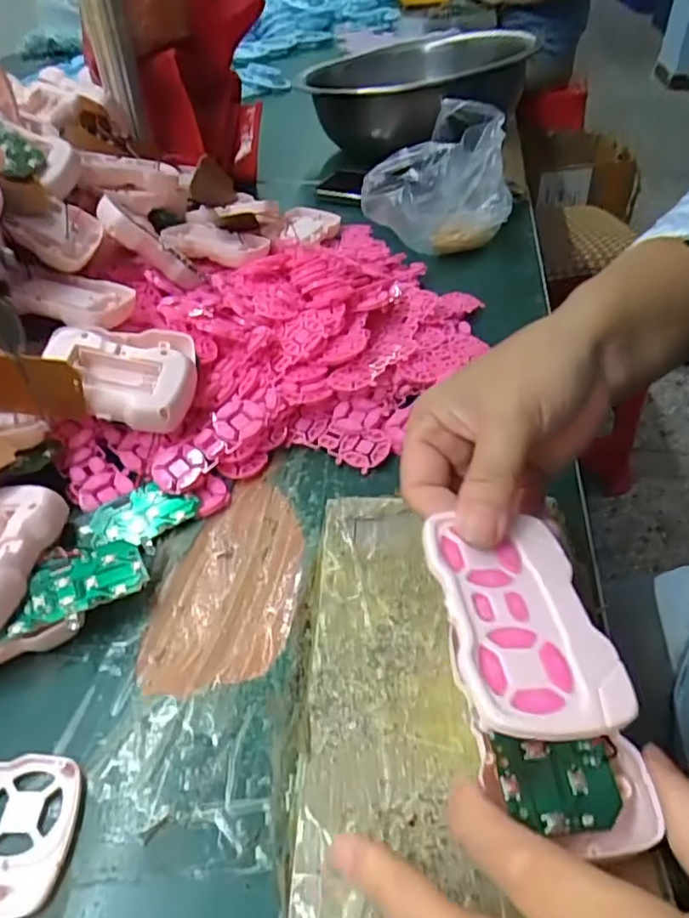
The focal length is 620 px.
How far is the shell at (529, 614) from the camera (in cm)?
21.2
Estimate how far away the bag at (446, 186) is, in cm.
60.0
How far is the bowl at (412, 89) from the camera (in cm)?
76.1
